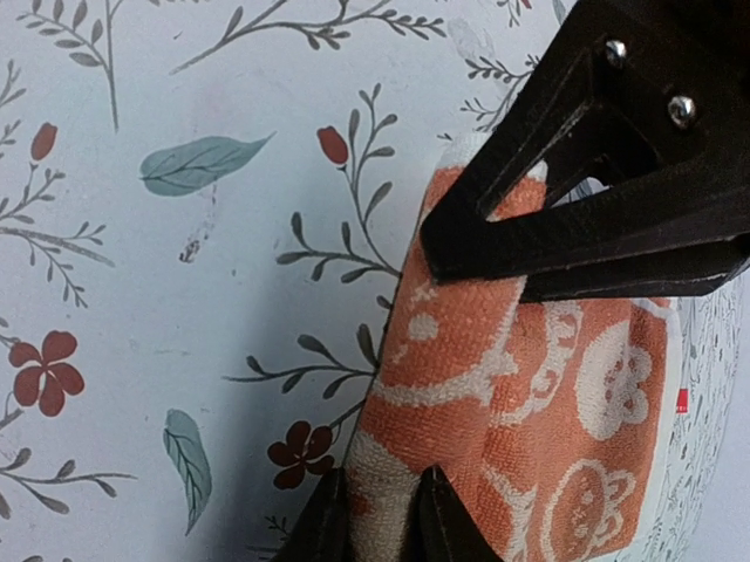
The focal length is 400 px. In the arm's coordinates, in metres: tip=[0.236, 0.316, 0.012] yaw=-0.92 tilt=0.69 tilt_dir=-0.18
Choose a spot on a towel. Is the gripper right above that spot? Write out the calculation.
Towel: at (534, 401)
Where the gripper would land: (382, 482)
Offset right in the picture ≈ 0.048 m
Offset up in the picture ≈ 0.015 m
Picture right, in the arm's axes = (cos(yaw), sin(yaw)) = (cos(-0.92), sin(-0.92)) = (0.606, -0.796)
Picture up, in the arm's axes = (-sin(yaw), cos(yaw)) = (0.796, 0.606)
Move = offset right · picture right + offset up · picture up = 0.048 · (0.606, -0.796) + 0.015 · (0.796, 0.606) = (0.041, -0.029) m
Goal = tip + move = (0.236, 0.316) + (0.041, -0.029) = (0.277, 0.287) m
Length of the move = √(0.041² + (-0.029)²) = 0.050 m
Lined up (within 0.02 m)? 0.050 ≥ 0.02, so no
